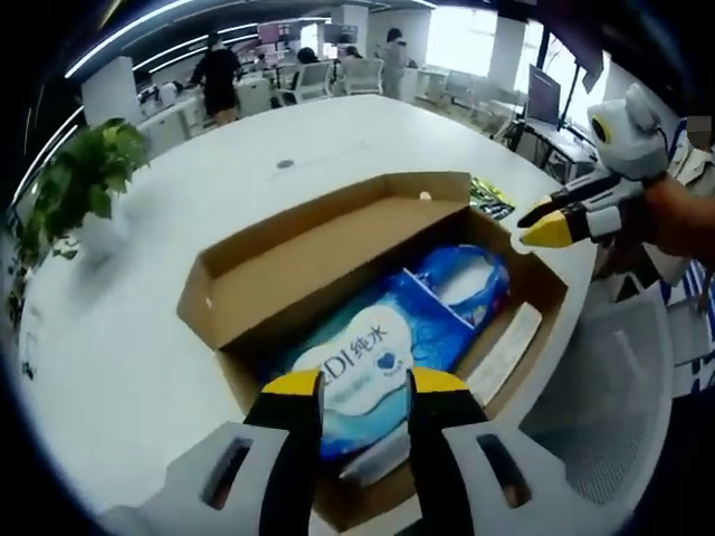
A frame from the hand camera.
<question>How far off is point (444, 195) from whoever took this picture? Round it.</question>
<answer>Approximately 29 cm.</answer>
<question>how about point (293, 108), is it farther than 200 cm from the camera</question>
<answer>No.</answer>
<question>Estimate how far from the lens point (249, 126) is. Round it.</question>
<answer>Approximately 67 cm.</answer>
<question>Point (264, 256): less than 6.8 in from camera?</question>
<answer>No.</answer>
